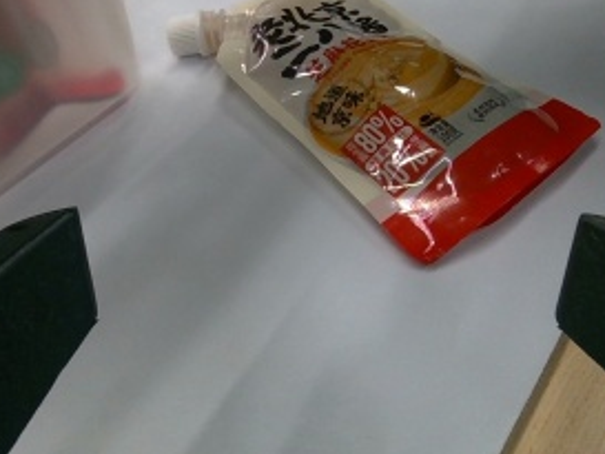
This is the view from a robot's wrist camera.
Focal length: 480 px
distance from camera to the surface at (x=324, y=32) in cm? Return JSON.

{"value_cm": 20.6}

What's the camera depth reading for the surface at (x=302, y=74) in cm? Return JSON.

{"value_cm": 19.6}

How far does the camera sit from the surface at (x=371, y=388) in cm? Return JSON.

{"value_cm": 13.9}

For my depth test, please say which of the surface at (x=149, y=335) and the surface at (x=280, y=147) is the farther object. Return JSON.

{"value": "surface at (x=280, y=147)"}

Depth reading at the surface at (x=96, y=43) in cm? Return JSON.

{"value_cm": 18.3}

